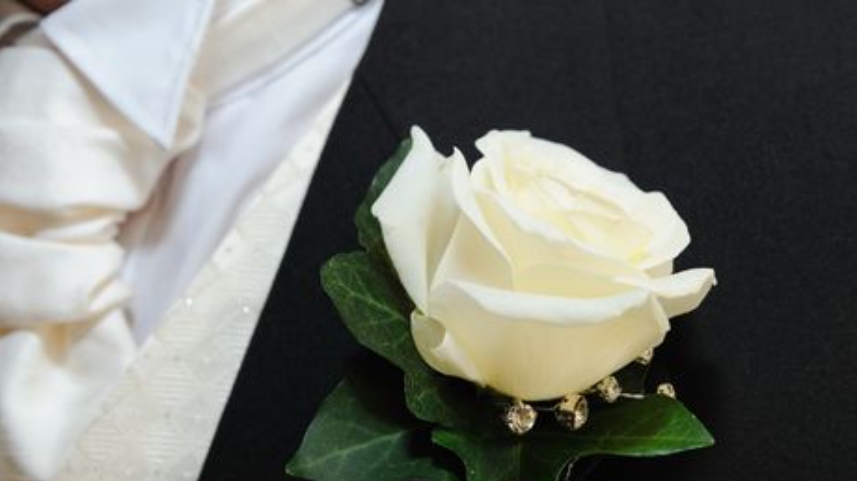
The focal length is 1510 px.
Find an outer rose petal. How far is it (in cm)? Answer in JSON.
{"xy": [539, 338], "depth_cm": 28.8}
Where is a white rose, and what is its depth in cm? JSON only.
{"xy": [533, 265], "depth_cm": 28.9}
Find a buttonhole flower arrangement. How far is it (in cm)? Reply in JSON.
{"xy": [503, 336], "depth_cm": 29.1}
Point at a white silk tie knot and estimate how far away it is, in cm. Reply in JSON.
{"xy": [40, 269], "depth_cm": 41.6}
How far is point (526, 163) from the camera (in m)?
0.31
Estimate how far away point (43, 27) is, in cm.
42.4
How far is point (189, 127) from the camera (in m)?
0.44
